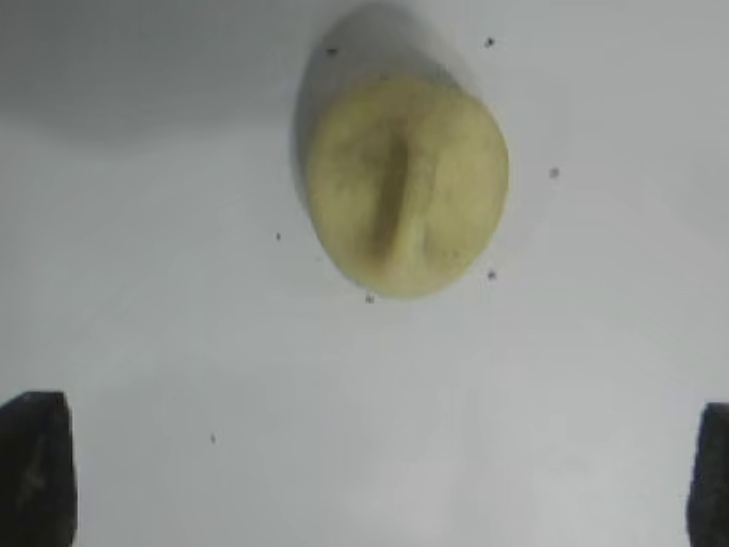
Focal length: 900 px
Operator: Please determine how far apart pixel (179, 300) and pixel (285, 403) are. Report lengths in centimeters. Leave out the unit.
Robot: 4.5
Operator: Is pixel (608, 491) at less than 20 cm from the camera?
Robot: No
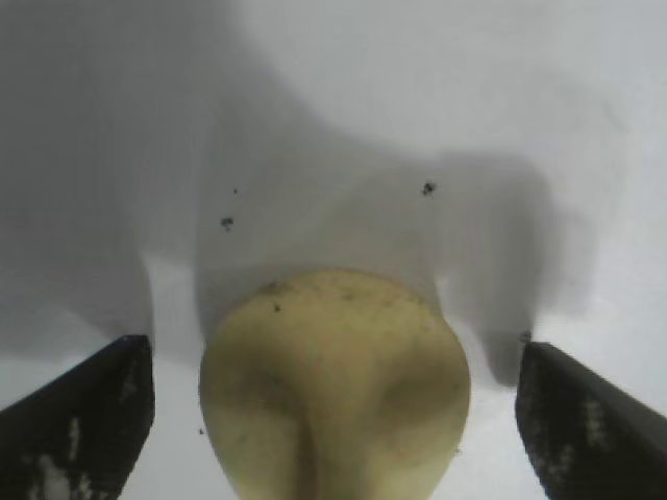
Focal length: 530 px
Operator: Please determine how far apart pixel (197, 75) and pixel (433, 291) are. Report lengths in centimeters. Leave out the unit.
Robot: 7.3
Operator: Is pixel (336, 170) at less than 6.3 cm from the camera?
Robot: No
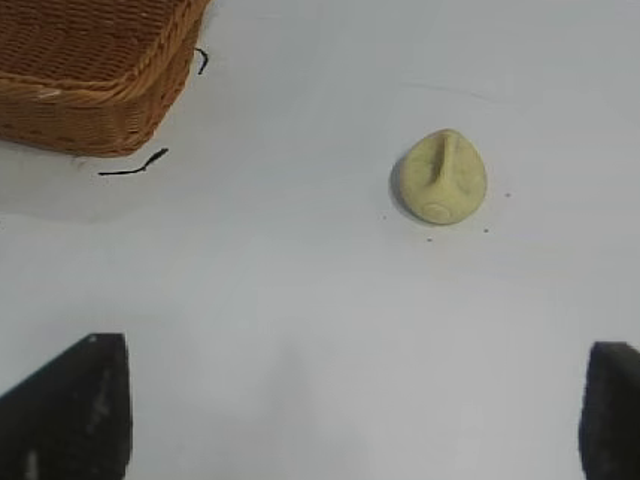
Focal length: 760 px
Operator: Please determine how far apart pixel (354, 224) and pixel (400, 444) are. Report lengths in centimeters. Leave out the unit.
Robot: 14.8
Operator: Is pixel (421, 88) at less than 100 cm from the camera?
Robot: Yes
